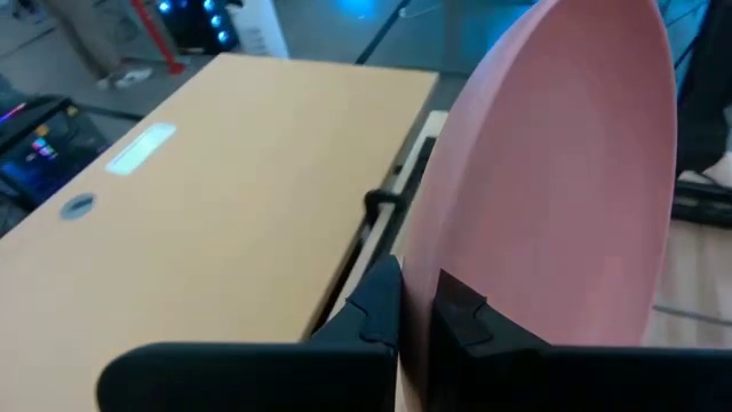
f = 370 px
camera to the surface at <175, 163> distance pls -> 86.3 centimetres
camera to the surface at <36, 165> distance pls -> 166.1 centimetres
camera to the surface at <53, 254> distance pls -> 72.5 centimetres
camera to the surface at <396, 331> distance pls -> 6.5 centimetres
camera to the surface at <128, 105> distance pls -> 253.8 centimetres
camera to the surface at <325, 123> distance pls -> 88.1 centimetres
